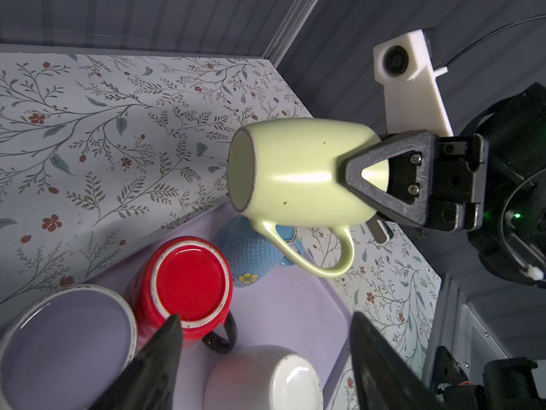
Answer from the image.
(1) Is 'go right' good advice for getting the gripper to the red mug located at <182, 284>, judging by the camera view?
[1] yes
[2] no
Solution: 2
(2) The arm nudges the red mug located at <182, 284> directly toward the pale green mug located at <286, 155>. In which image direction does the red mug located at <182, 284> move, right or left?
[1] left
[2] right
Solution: 2
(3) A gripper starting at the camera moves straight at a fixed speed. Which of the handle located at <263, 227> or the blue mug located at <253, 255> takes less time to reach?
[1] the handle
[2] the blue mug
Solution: 1
